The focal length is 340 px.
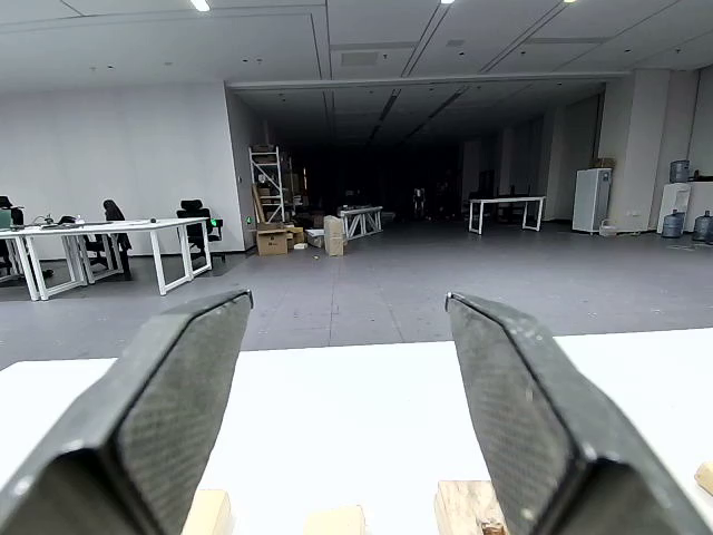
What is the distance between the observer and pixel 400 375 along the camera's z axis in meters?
0.401

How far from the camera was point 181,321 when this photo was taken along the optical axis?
7.0cm

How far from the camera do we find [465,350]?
0.085 m

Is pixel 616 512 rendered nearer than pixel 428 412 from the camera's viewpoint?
Yes

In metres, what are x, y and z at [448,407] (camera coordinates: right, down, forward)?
(0.092, 0.123, 0.341)

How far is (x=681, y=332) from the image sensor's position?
0.476m

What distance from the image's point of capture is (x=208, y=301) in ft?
0.266

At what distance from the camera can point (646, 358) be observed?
415 mm

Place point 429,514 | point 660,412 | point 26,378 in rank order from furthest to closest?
point 26,378
point 660,412
point 429,514

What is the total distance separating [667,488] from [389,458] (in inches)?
10.52

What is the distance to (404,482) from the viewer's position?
0.256 m

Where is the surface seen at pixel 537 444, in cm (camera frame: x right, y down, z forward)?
(2.9, 2.6, 5.4)

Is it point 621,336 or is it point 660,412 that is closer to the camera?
point 660,412

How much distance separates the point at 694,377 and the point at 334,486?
41.2 centimetres

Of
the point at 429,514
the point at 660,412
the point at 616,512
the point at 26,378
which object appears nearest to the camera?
the point at 616,512

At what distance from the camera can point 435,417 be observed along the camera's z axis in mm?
326

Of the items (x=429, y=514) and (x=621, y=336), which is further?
(x=621, y=336)

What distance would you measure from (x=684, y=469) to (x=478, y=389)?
305 mm

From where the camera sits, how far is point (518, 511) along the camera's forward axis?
6.0cm

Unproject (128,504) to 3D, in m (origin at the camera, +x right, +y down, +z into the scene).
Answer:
(-0.034, 0.033, 0.051)

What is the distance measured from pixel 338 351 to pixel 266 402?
0.130 m

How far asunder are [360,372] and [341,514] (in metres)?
0.196

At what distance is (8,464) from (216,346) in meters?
0.367
